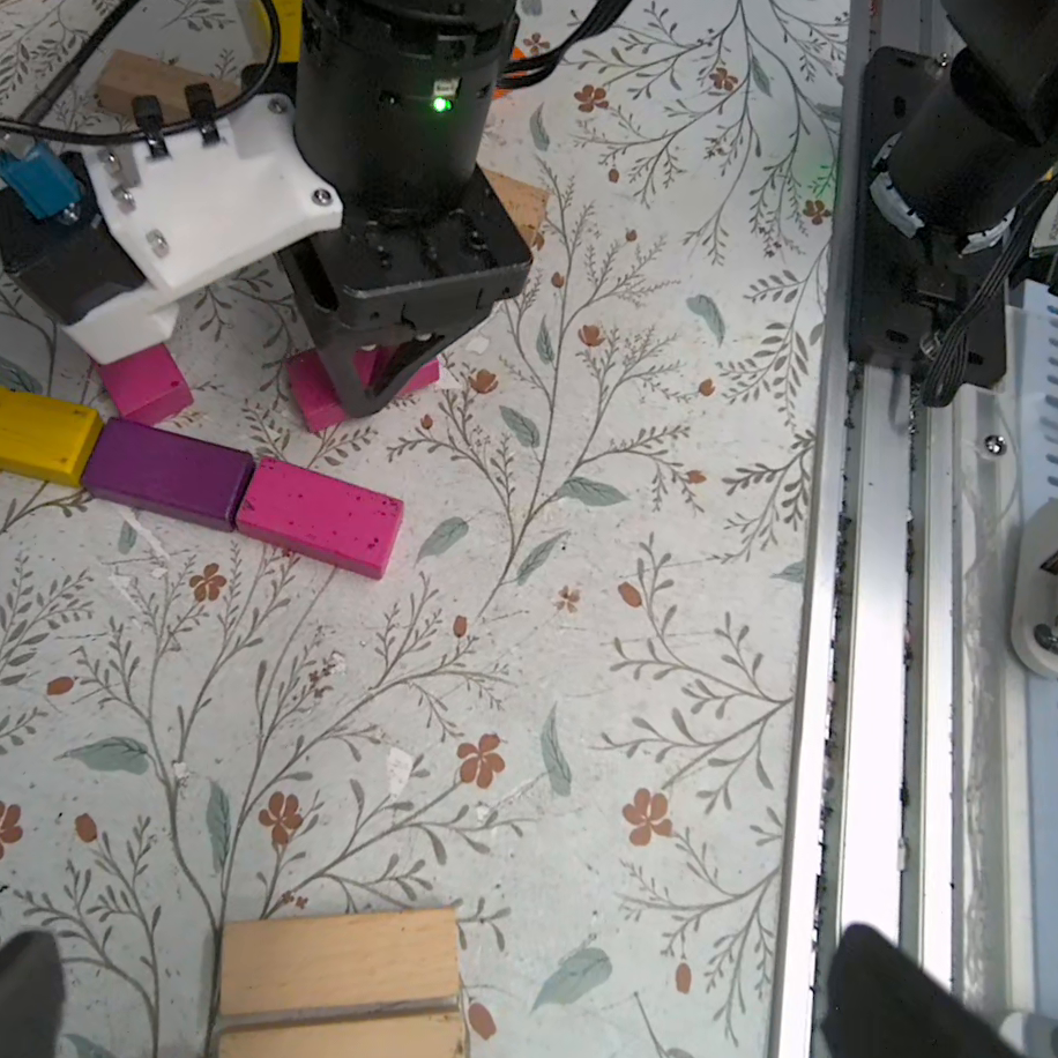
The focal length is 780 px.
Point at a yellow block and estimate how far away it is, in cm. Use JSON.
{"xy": [35, 434], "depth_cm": 30.4}
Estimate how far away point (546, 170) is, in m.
0.394
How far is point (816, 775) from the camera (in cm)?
29.3
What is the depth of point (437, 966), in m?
0.247
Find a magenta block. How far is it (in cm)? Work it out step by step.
Pixel: (304, 512)
Opposite edges: (244, 491), (394, 541)
Size in the image = √((394 − 244)² + (541 − 491)²) = 158 px
Physical size ≈ 6.1 cm
Depth = focal length × physical size ÷ size in the image = 780 × 6.1 ÷ 158 = 30.1 cm
